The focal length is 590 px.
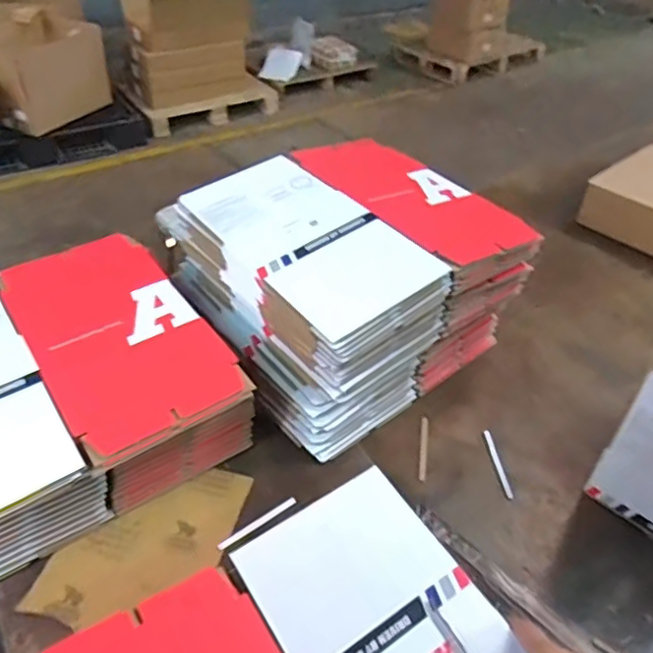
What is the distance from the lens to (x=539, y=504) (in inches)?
26.32

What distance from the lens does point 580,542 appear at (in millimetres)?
631

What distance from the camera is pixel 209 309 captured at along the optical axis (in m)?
0.790

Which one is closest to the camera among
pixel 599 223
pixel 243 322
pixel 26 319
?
pixel 26 319

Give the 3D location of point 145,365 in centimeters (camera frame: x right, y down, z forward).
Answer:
(-18.9, 4.0, 61.5)

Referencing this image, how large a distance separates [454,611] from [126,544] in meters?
0.337

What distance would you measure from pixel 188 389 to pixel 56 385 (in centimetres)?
13.0

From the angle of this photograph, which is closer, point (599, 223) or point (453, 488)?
point (453, 488)

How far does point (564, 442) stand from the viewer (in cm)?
72.2

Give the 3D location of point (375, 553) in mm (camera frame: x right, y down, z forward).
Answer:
(45, 208, 544)

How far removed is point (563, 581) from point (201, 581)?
1.177 ft

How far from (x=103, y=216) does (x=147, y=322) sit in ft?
7.063

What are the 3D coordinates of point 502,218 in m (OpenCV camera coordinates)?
(0.217, -0.133, 0.733)

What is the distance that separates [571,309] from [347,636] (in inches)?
28.55

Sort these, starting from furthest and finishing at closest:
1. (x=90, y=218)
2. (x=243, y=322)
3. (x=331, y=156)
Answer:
(x=90, y=218) > (x=331, y=156) > (x=243, y=322)

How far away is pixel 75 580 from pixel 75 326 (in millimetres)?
262

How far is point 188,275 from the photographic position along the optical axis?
2.703 ft

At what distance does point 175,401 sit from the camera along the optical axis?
58.0 centimetres

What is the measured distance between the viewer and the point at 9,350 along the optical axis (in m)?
0.620

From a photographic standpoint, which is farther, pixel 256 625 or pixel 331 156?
pixel 331 156

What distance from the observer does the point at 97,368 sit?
23.94 inches

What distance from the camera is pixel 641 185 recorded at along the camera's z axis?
1234mm
